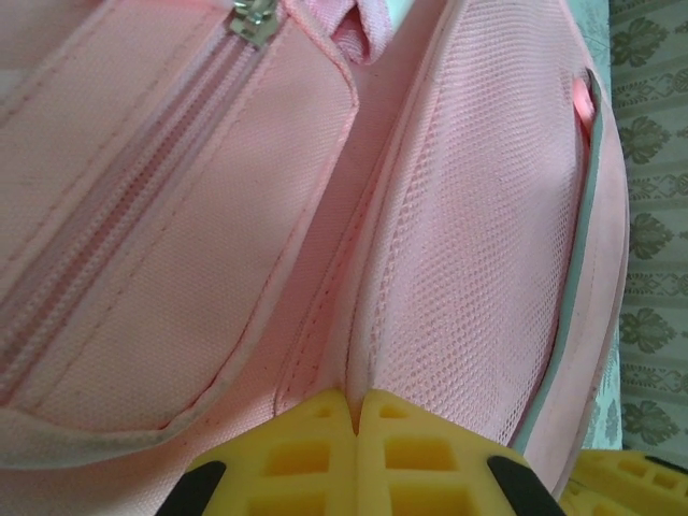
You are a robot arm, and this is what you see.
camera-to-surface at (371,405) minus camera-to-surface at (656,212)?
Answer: about -51.3 cm
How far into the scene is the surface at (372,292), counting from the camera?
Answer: about 9.6 cm
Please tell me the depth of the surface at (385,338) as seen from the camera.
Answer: about 9.7 cm
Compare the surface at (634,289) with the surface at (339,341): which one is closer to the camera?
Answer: the surface at (339,341)
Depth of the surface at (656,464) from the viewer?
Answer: about 18.4 cm
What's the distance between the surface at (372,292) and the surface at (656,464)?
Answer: about 17.9 cm
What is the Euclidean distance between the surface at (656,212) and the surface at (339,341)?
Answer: about 67.4 cm
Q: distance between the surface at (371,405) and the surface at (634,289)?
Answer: about 68.1 cm
